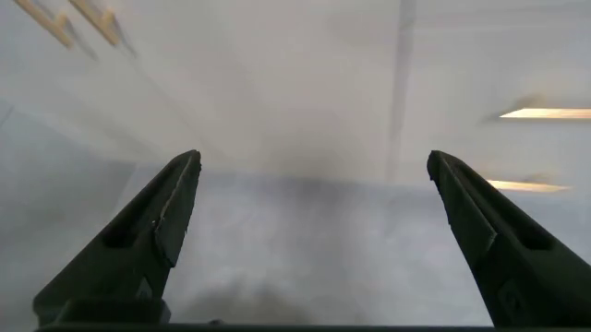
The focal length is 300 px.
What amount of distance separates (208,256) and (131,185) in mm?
399

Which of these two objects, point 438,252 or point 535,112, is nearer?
point 535,112

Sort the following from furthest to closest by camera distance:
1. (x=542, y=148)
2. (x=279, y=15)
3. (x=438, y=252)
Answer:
(x=438, y=252) > (x=542, y=148) > (x=279, y=15)

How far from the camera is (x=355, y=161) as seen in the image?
620 millimetres

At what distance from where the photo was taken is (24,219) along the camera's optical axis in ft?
2.45

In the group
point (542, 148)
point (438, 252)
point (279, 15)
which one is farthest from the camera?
point (438, 252)

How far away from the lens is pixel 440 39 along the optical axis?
328mm

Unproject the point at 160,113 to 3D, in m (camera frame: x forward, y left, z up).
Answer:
(0.588, 0.261, 0.099)

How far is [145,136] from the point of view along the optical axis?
0.69 meters

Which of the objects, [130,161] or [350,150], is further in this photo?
[130,161]

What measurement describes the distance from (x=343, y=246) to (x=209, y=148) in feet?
1.34

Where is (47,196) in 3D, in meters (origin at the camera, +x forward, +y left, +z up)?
(0.789, 0.648, -0.085)

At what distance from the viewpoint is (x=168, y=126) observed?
63.2 cm

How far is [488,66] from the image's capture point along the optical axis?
350mm

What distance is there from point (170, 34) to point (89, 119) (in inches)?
16.52

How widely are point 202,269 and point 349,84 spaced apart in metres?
0.67

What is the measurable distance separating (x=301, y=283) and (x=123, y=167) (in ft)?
2.24

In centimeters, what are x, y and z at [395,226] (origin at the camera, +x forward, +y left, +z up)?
(75.4, -25.4, -15.4)

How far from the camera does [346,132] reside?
526 millimetres

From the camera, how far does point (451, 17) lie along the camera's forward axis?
0.30m

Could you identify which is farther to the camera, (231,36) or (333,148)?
(333,148)

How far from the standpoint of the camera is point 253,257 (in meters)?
0.81

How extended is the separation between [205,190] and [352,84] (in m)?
0.67
